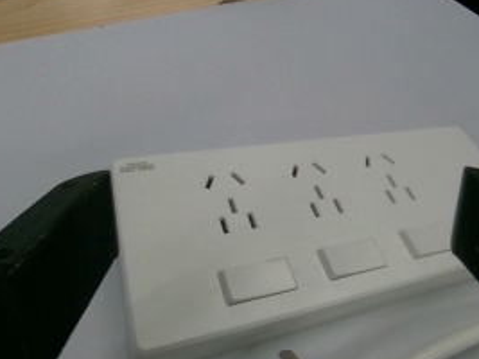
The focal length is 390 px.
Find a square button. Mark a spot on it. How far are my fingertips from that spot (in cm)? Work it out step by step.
Where the fingertips would meet: pixel (277, 189), depth ≈ 11.4 cm
Square button: pixel (354, 257), depth ≈ 16.6 cm
Ahead = object depth − fingertip depth = 16.6 − 11.4 = 5.2 cm
Right of the fingertips ≈ 3.7 cm
Down from the fingertips ≈ 3.2 cm
Distance = √(ahead² + right² + down²) = √(5.2² + 3.7² + 3.2²) = 7.1 cm
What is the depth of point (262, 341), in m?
0.158
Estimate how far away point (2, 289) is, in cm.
6.1
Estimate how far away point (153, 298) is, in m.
0.139
